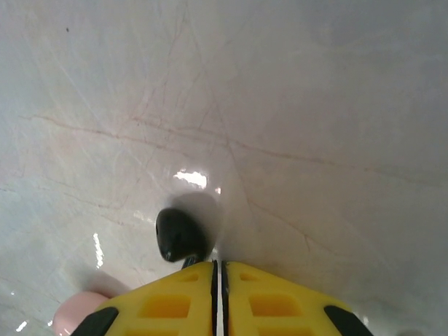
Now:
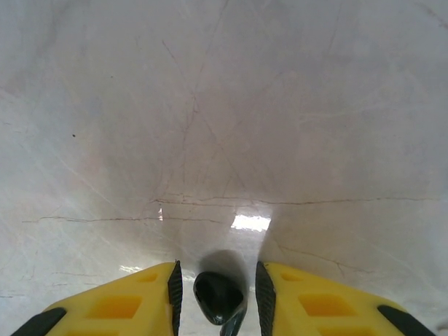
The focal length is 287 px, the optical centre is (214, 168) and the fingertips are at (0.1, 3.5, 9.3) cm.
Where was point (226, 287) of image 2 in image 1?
[186, 228]
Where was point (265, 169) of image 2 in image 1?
[247, 105]
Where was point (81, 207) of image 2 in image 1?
[67, 112]
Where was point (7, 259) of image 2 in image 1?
[4, 151]
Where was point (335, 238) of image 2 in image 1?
[308, 205]
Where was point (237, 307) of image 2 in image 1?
[191, 251]
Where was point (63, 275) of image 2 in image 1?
[47, 180]
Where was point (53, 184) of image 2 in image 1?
[46, 82]
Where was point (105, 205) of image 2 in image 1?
[88, 115]
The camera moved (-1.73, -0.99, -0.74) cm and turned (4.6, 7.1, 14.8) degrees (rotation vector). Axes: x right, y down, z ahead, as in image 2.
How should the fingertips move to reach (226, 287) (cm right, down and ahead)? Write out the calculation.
Match in image 1: (186, 228)
Lens distortion: small
Without the rotation = (186, 228) rotated by (-4.6, -7.1, -14.8) degrees = (169, 264)
Disparity in x = 169 - 226 = -57 px
Pixels from centre = 169 - 214 = -45 px
Depth = (focal length · move right - pixels from centre · move ahead) / disparity = (287 · (-1.73) - (-45) · (-0.74)) / (-57) = (-496.51 - 33.3) / (-57) = -529.81 / (-57) = 9.3 cm
Right of the camera = (x - centre x) · depth / focal length = (226 - 214) · 9.3 / 287 = 0.4 cm
Down from the camera = (y - centre y) · depth / focal length = (287 - 168) · 9.3 / 287 = 3.9 cm
From the fingertips = (right, down, depth) - fingertips = (0.4, 3.9, 9.3) - (0.1, 3.5, 9.3) = (0.3, 0.4, 0.0) cm
Between the fingers? yes
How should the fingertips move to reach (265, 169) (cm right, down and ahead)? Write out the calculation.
Match in image 1: (247, 105)
Lens distortion: small
Without the rotation = (247, 105) rotated by (-4.6, -7.1, -14.8) degrees = (198, 127)
Disparity in x = 198 - 265 = -67 px
Pixels from centre = 198 - 214 = -16 px
Depth = (focal length · move right - pixels from centre · move ahead) / disparity = (287 · (-1.73) - (-16) · (-0.74)) / (-67) = (-496.51 - 11.84) / (-67) = -508.35 / (-67) = 7.6 cm
Right of the camera = (x - centre x) · depth / focal length = (265 - 214) · 7.6 / 287 = 1.4 cm
Down from the camera = (y - centre y) · depth / focal length = (169 - 168) · 7.6 / 287 = 0.0 cm
From the fingertips = (right, down, depth) - fingertips = (1.4, 0.0, 7.6) - (0.1, 3.5, 9.3) = (1.3, -3.5, -1.7) cm
Between the fingers? no
